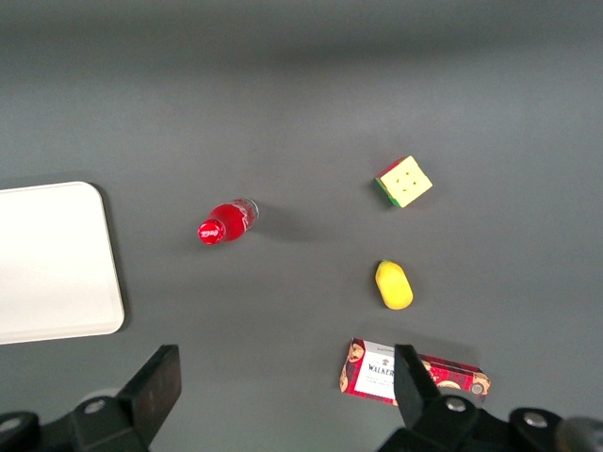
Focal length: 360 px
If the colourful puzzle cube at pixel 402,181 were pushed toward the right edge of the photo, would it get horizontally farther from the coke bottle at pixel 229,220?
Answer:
Yes.
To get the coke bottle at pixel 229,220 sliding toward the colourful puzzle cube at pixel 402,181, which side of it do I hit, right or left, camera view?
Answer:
Left.
